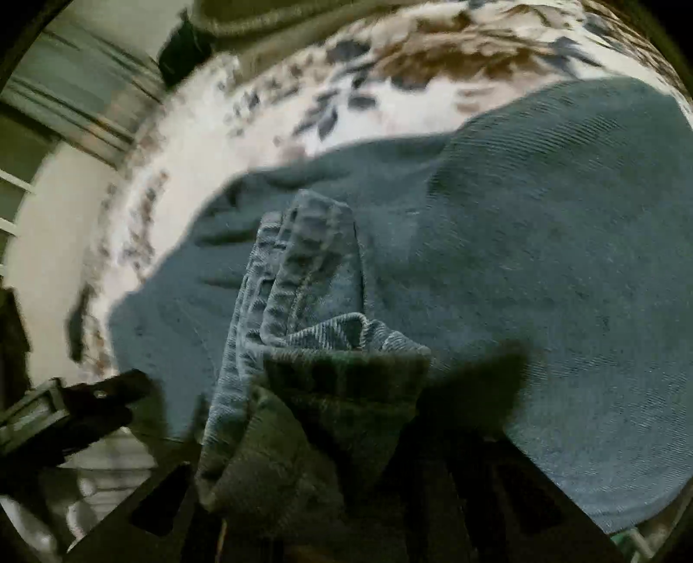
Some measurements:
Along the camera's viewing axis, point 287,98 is 344 mm out.
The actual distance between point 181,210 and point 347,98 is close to 354 mm.
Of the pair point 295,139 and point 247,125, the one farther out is point 247,125.
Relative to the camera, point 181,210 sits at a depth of 414 mm.
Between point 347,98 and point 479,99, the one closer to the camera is point 479,99.
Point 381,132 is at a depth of 240 mm.
